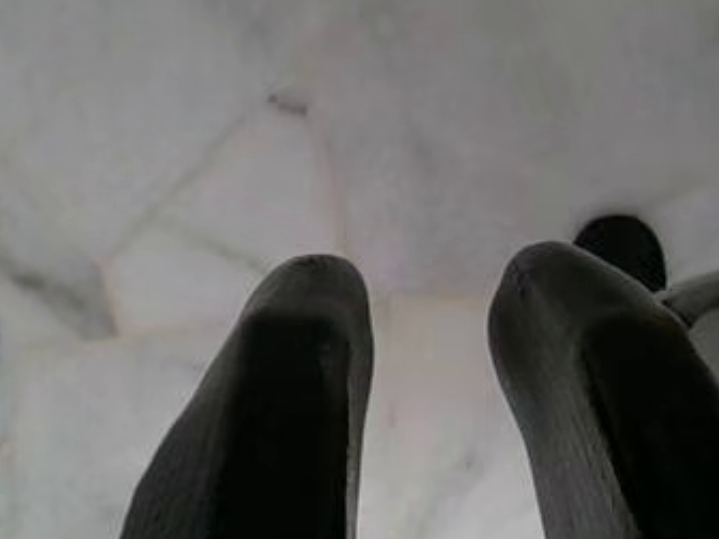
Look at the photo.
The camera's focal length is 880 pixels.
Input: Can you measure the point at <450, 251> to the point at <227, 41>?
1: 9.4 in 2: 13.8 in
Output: 1: 9.4 in
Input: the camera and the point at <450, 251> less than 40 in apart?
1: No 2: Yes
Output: 2: Yes
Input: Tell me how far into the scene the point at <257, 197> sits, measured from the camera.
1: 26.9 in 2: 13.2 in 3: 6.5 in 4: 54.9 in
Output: 1: 26.9 in
